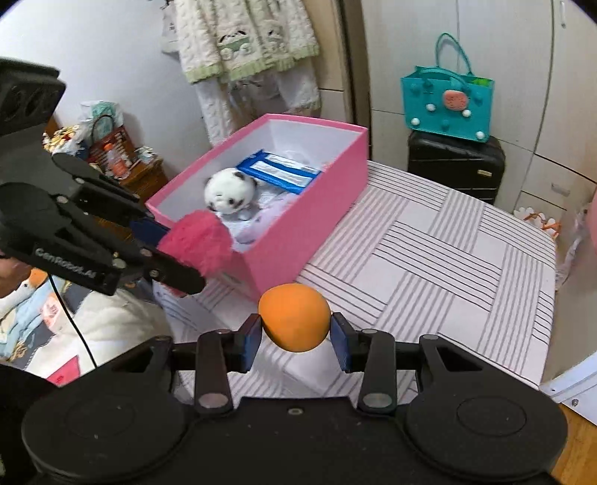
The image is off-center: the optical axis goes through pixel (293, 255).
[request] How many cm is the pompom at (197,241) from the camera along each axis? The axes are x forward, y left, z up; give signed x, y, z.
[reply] 16.9, 6.1, 1.1
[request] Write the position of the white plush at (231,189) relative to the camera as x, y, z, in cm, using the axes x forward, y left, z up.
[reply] 40.2, 9.4, 10.3
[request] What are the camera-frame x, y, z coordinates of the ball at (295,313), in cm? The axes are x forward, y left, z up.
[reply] 13.7, -0.1, -2.8
